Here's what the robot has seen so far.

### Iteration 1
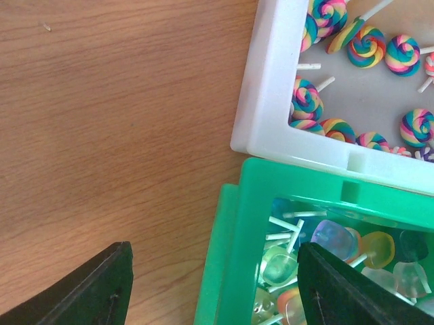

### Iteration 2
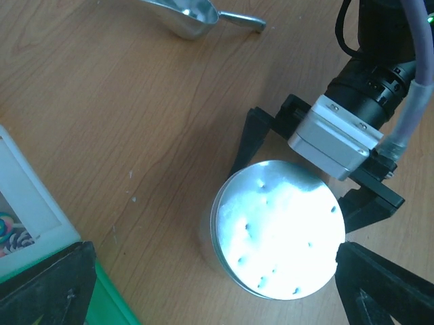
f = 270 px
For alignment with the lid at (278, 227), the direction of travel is right.
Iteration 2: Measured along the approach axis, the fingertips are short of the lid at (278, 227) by 5.8 cm.
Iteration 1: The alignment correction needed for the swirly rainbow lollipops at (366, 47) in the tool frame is 9.4 cm to the right and 6.8 cm up.
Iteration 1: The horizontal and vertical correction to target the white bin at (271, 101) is 1.6 cm to the right and 5.5 cm up.
